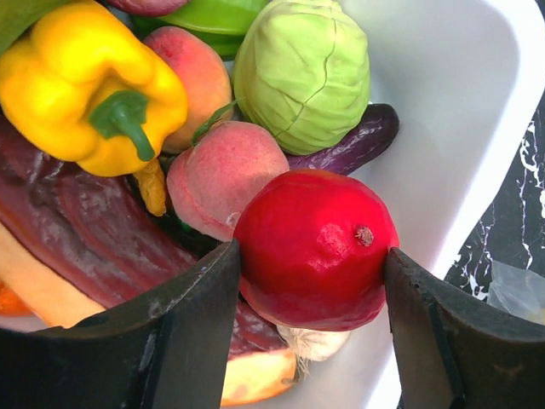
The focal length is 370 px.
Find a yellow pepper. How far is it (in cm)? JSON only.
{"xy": [91, 93], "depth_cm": 15.5}
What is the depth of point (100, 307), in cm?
20.6
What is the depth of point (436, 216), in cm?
20.0
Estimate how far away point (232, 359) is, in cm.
23.4
